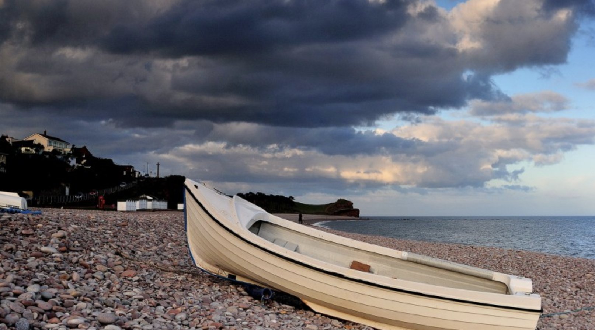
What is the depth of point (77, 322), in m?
6.74
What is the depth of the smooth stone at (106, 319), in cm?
707.8
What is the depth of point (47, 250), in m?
10.14
